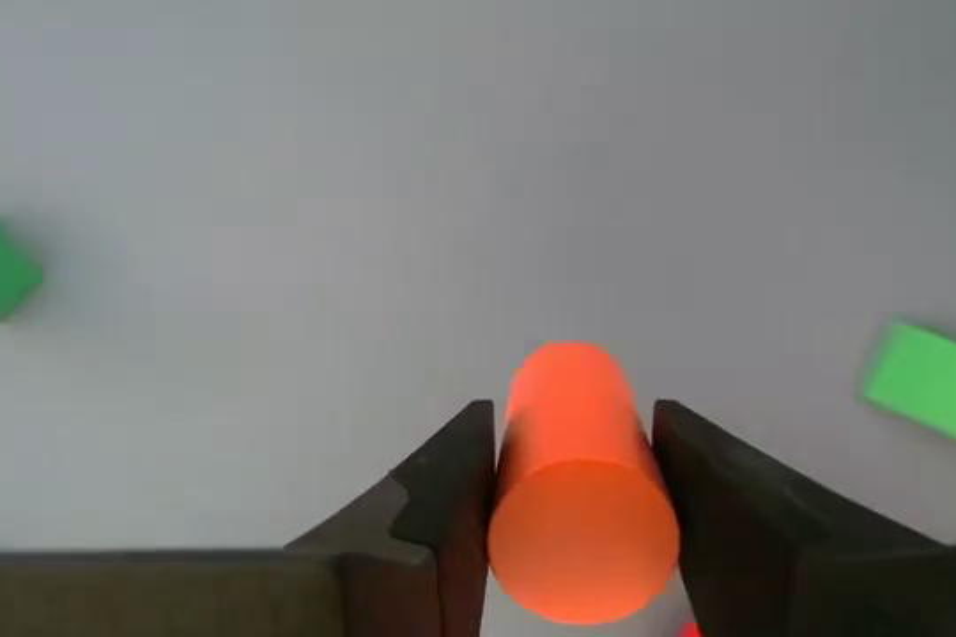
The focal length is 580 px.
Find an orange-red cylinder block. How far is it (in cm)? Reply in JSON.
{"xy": [569, 487], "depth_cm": 7.6}
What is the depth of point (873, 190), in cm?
19.6
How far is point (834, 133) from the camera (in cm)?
19.2
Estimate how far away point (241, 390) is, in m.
0.229
